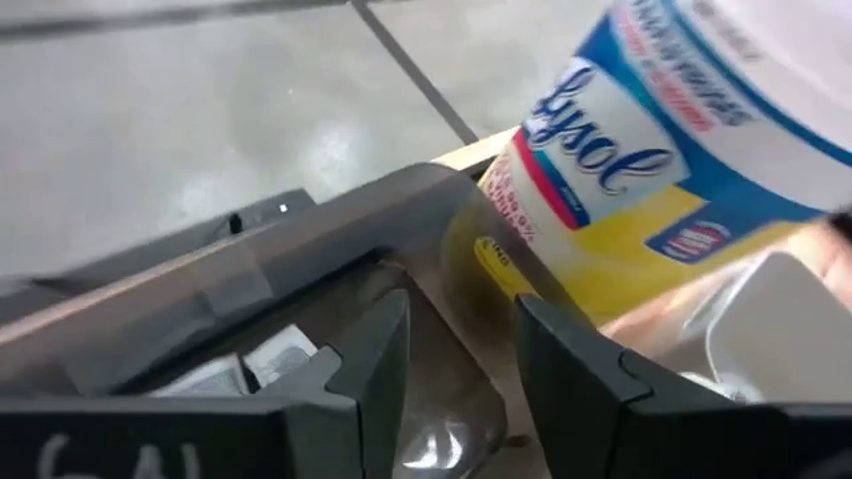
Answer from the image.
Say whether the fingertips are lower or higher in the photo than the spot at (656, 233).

Lower.

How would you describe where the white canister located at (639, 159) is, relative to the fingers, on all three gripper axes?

Right: 5.7 cm, up: 3.4 cm and forward: 4.2 cm.

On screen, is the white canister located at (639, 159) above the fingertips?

Yes.

